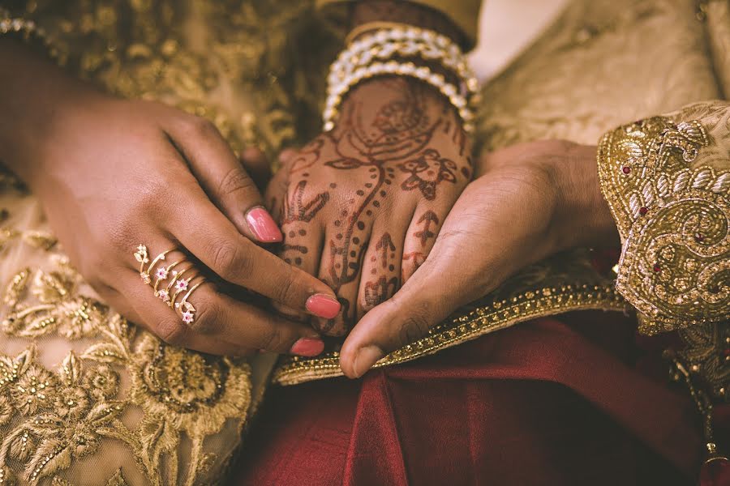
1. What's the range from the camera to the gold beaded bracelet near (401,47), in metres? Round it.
0.29m
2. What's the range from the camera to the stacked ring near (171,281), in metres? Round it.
0.22m
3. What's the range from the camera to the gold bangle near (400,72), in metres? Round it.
0.28m
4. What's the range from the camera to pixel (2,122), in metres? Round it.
0.27m
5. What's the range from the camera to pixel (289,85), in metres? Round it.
0.35m
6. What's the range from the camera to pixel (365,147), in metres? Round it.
0.25m
